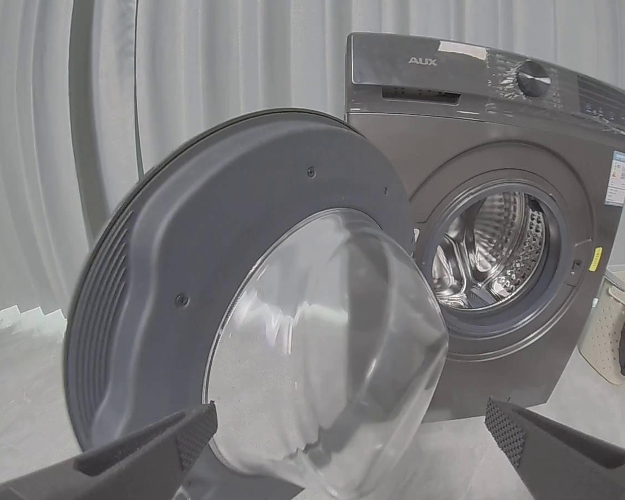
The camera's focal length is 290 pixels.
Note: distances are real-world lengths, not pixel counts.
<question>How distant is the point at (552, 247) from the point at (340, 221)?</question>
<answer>Just about 52.1 cm.</answer>
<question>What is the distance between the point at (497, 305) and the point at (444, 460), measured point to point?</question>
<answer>roughly 39.9 cm</answer>
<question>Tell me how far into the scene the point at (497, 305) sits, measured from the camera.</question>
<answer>It's 56.8 cm away.</answer>
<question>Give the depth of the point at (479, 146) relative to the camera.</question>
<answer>It's 40.0 cm away.</answer>
